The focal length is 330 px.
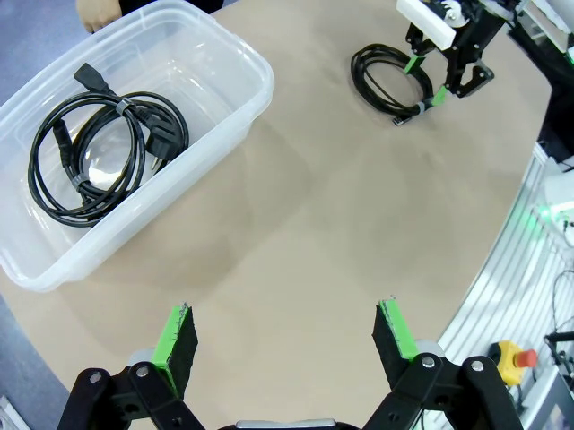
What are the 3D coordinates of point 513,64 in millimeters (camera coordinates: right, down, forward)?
(582, -400, 616)

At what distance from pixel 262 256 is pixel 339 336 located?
133mm

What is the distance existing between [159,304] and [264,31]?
0.44 meters

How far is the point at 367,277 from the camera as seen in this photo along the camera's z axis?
394 mm

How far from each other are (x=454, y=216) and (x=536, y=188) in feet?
1.71

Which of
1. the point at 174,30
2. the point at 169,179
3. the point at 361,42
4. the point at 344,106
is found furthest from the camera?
the point at 361,42

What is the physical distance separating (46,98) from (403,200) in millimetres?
483

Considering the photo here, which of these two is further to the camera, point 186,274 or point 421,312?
point 421,312

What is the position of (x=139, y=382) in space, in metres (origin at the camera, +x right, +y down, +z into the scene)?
(-0.045, 0.050, 0.084)

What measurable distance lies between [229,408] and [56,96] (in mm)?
419

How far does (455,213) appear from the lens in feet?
1.47

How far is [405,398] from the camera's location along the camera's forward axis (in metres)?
0.08

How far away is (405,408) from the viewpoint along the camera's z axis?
7.3 centimetres

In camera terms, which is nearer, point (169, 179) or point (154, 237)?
point (169, 179)

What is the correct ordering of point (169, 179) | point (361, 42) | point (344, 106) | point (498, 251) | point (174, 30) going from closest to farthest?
point (169, 179), point (174, 30), point (344, 106), point (361, 42), point (498, 251)

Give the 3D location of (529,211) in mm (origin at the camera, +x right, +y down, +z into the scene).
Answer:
(632, -21, 677)

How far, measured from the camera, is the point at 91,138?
34.4 cm

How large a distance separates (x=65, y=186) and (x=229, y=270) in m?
0.24

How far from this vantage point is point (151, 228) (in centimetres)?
36.0

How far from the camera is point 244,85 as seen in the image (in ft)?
1.15

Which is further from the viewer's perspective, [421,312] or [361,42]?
[361,42]

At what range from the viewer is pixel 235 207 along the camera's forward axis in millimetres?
385

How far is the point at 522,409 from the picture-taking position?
0.51 meters
